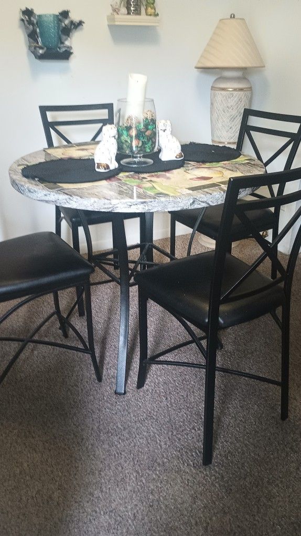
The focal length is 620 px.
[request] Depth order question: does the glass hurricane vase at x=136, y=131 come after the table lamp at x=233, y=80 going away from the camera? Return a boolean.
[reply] false
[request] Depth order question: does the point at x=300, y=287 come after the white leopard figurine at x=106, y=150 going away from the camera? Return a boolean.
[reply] true
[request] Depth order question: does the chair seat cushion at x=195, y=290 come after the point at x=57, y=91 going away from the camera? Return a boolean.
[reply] false
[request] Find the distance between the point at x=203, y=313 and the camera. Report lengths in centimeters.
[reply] 203.3 cm
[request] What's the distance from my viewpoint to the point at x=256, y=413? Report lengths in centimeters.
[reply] 233.6 cm
